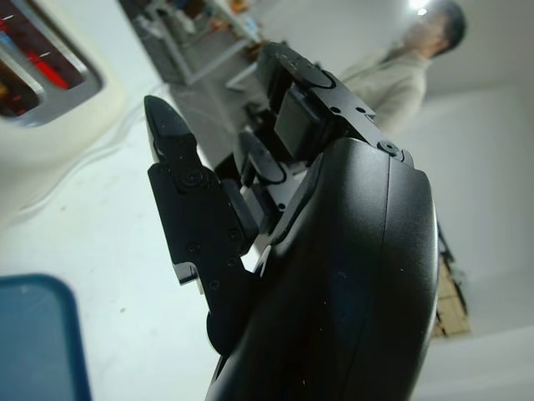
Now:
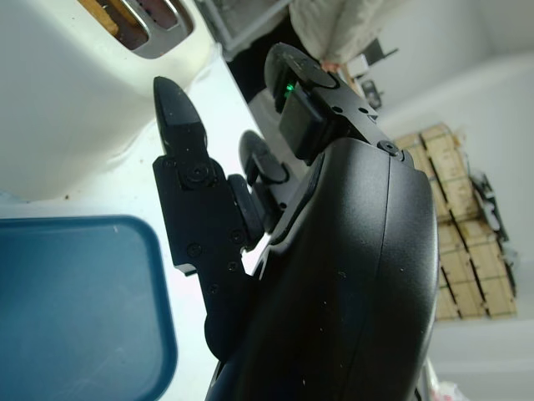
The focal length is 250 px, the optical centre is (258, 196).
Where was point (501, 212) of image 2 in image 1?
[446, 235]
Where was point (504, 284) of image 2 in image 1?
[455, 303]
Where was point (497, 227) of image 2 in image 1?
[444, 249]
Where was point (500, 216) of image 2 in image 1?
[445, 239]
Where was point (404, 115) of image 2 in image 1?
hidden
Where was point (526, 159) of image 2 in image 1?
[462, 187]
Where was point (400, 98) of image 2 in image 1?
hidden
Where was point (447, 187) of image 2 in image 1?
hidden
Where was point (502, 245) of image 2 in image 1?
[450, 265]
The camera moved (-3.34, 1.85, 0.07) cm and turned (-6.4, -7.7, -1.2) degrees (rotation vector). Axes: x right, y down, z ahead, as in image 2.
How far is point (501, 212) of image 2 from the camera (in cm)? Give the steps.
In image 1: (446, 235)
Lens distortion: too large to triangulate
Estimated depth ≈ 220.6 cm
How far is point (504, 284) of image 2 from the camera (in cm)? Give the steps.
In image 1: (455, 303)
Lens distortion: too large to triangulate
Estimated depth ≈ 214.2 cm
